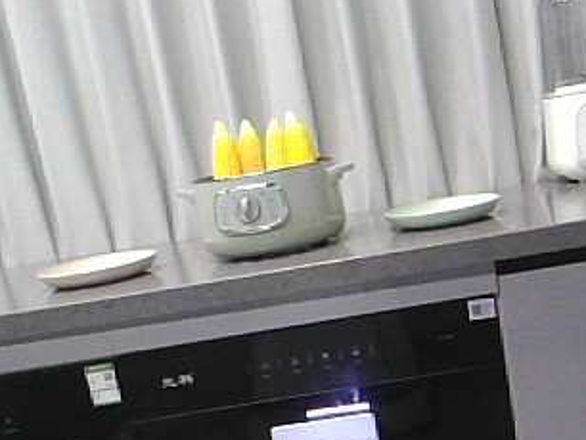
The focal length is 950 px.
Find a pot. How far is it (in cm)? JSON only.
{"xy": [278, 209], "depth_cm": 149.0}
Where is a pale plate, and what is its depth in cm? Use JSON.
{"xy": [104, 266], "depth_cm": 155.5}
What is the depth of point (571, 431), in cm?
148.2
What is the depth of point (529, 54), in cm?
191.8
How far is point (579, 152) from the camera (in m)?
1.778
